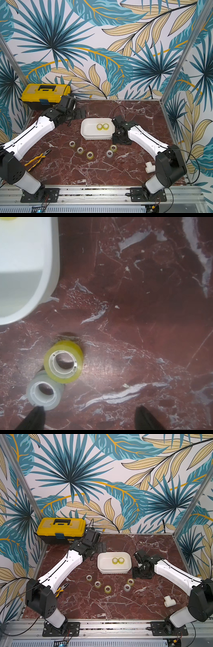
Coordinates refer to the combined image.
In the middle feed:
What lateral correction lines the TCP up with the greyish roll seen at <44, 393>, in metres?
0.066 m to the left.

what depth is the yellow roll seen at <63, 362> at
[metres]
It's roughly 0.185 m from the lens.

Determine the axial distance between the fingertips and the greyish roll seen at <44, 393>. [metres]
Something like 0.080 m.

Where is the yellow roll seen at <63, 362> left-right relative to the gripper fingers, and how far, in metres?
0.036 m to the left, approximately.

